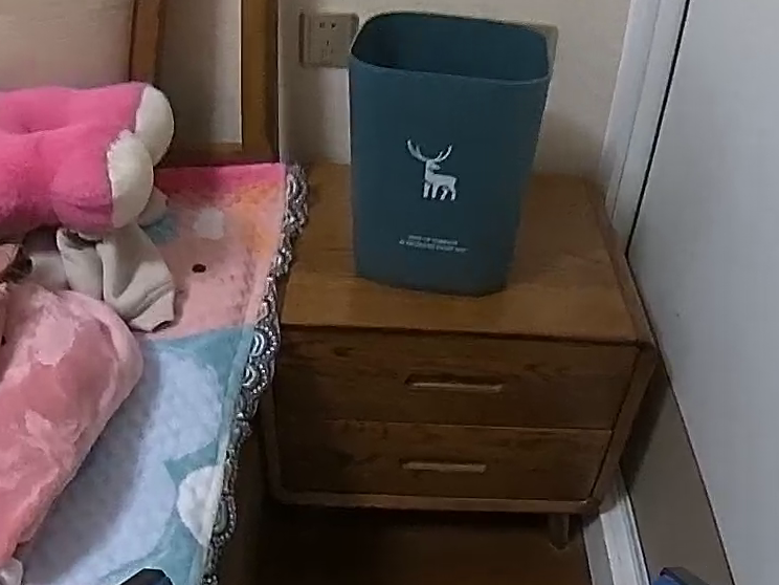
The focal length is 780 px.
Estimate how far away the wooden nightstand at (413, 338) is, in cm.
92.0
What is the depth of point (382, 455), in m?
1.029
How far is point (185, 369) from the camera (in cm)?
77.3
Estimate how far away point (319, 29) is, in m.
0.965
